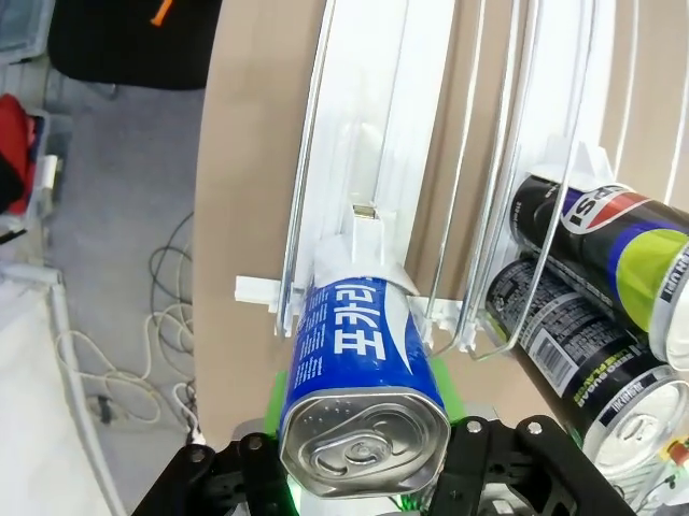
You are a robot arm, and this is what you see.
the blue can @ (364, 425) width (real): 4.5 centimeters.
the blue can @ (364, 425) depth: 10.7 centimeters.
